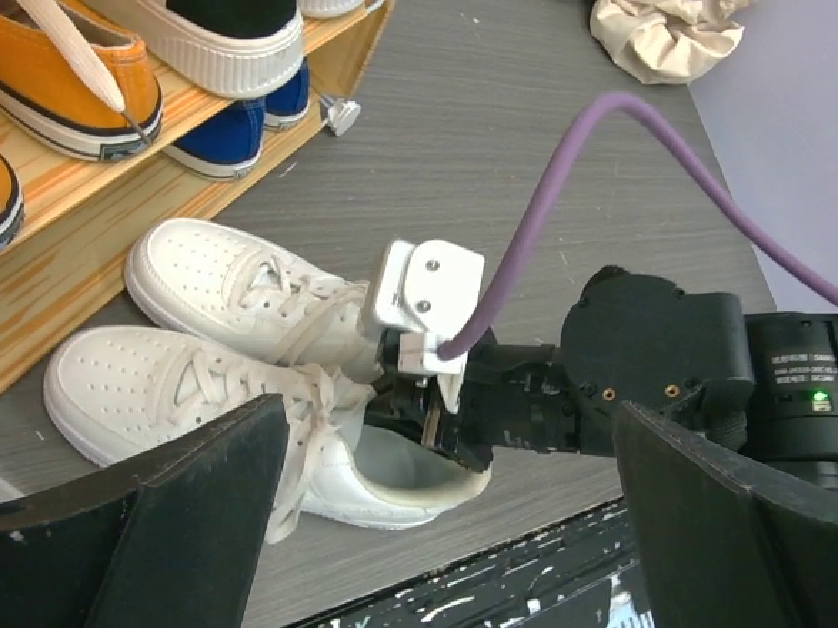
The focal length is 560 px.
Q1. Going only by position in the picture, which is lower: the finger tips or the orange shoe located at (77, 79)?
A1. the finger tips

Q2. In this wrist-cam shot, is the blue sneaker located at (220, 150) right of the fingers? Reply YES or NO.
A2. NO

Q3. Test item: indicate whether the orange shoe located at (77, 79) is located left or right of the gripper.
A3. left

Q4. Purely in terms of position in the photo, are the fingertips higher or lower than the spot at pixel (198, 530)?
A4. higher

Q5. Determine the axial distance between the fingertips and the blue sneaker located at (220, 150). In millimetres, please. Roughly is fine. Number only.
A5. 308

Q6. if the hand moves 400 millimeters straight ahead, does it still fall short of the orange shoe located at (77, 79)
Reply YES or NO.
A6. NO

